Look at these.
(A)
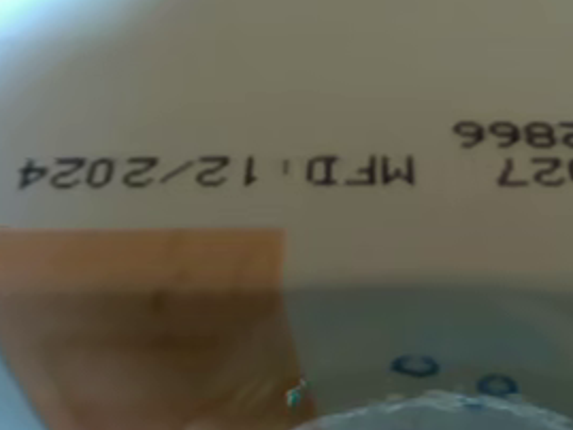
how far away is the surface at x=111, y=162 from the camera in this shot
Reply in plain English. About 5 centimeters from the camera.
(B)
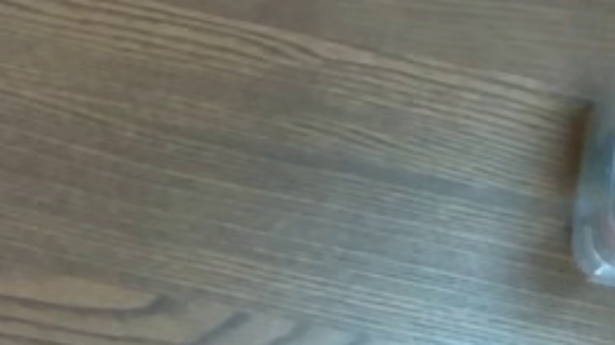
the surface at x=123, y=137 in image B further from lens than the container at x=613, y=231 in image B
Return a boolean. true
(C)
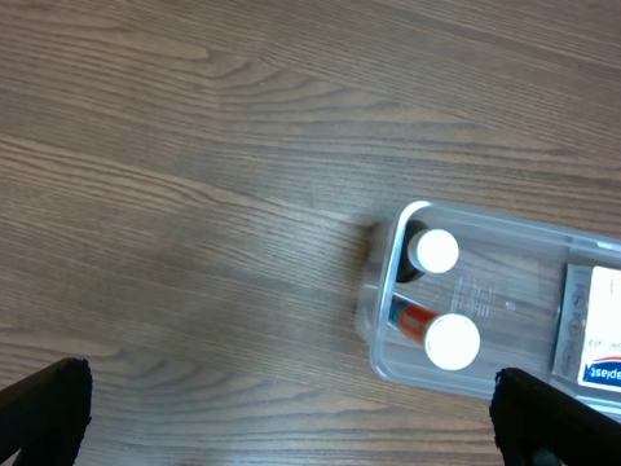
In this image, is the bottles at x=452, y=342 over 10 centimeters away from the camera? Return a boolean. true
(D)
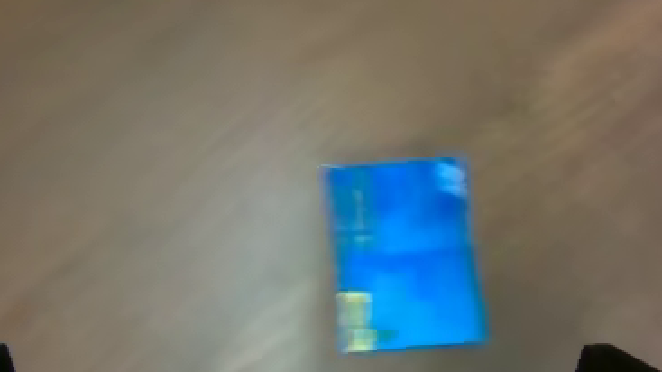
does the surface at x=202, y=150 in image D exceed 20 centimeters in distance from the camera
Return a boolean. true
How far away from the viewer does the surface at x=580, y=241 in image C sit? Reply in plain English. I'd estimate 42 centimeters.
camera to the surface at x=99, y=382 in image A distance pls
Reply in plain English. Estimated at 5 centimeters.
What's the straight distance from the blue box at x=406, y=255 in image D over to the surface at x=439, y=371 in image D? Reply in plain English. I'd say 8 centimeters.
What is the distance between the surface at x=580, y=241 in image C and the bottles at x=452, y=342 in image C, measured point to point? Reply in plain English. They're about 25 centimeters apart.
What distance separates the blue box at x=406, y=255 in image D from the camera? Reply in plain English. I'd say 36 centimeters.
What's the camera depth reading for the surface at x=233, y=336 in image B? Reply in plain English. Somewhere near 38 centimeters.
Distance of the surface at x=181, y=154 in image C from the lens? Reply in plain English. The surface at x=181, y=154 in image C sits about 38 centimeters away.
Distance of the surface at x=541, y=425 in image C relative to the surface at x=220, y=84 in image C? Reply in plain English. Roughly 37 centimeters in a straight line.
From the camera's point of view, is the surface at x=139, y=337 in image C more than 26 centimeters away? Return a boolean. true
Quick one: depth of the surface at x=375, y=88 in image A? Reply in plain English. 5 centimeters.
